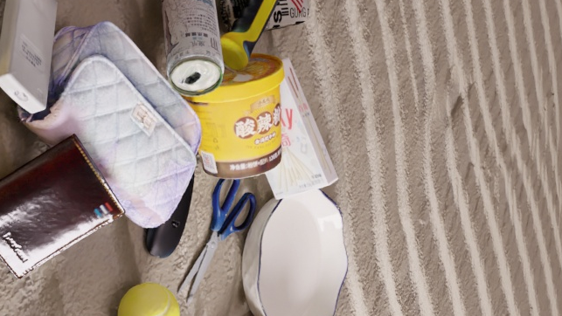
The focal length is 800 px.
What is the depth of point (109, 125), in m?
0.756
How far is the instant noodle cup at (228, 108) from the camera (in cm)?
90.3
